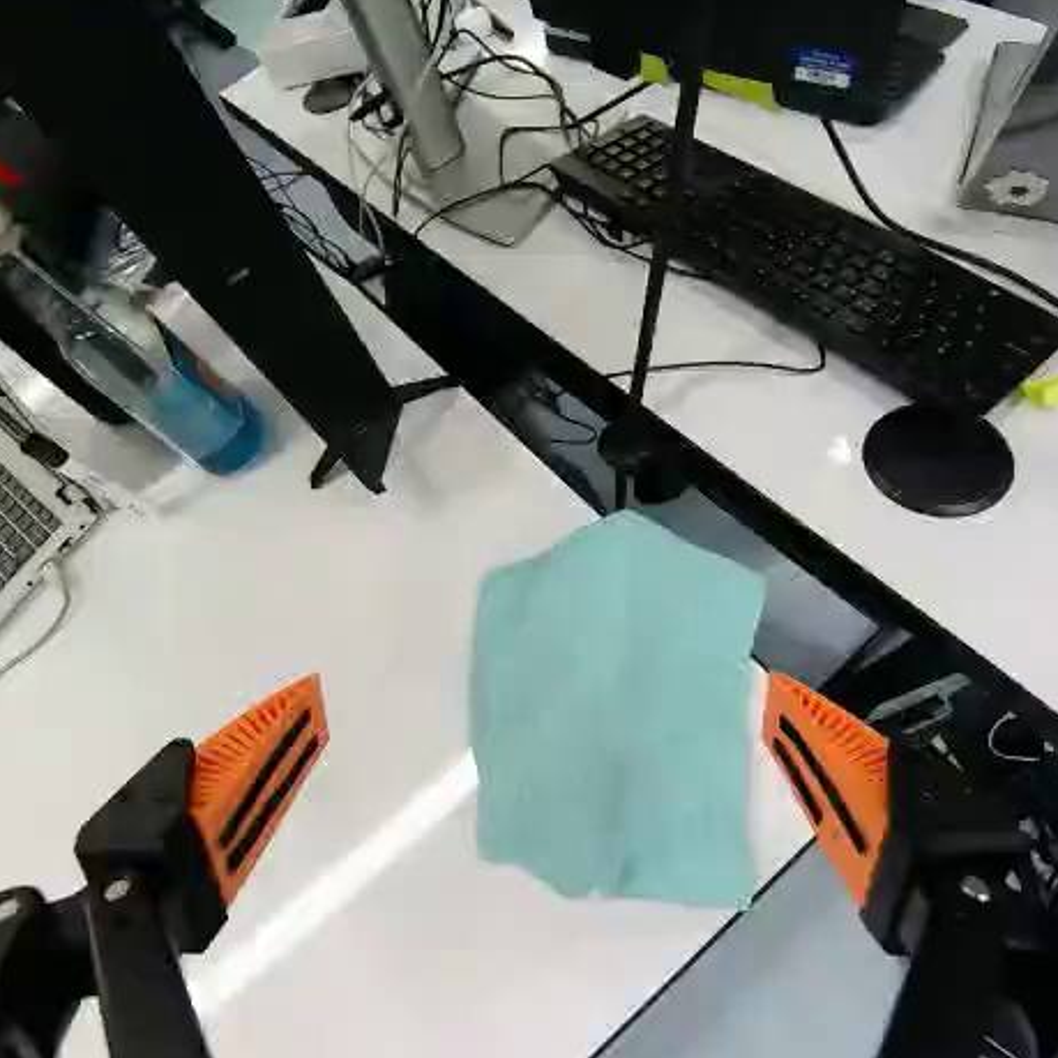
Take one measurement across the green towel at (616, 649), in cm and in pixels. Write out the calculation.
Real span ~ 23.4 cm
Edges: (613, 898), (618, 513)
Span in the image = sqrt((618 - 613)**2 + (898 - 513)**2) = 385 px
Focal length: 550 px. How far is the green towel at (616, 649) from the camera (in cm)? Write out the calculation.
Depth = focal length * real span / span in the image = 550 * 23.4 / 385 = 33.4 cm
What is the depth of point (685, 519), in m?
1.227
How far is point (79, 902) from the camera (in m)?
0.103
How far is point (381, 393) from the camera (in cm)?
38.4
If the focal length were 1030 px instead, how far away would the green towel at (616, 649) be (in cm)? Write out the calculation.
Depth = focal length * real span / span in the image = 1030 * 23.4 / 385 = 62.6 cm
